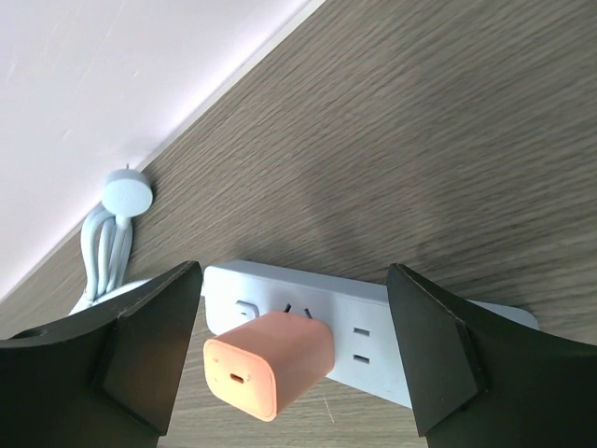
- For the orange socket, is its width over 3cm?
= Yep.
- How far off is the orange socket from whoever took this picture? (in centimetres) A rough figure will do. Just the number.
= 14
